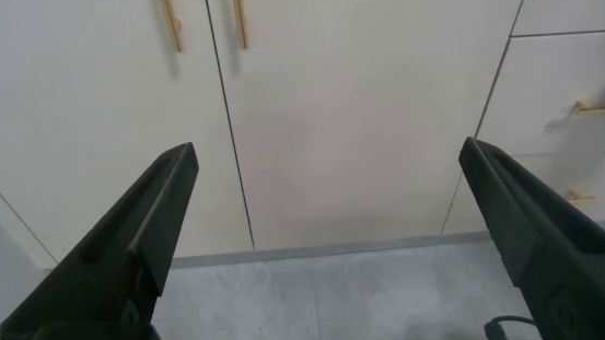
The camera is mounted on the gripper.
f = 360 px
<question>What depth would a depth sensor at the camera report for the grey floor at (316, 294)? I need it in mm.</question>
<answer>741 millimeters or so.</answer>
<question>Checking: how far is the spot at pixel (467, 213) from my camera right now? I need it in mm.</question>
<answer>Its depth is about 715 millimeters.</answer>
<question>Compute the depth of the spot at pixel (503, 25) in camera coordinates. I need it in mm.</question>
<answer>Close to 460 millimeters.</answer>
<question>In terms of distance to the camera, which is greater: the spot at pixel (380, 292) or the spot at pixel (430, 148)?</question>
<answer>I think the spot at pixel (380, 292).</answer>
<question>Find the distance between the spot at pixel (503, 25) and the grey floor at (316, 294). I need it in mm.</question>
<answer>About 579 millimeters.</answer>
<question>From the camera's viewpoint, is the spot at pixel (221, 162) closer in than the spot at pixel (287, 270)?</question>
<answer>Yes.</answer>
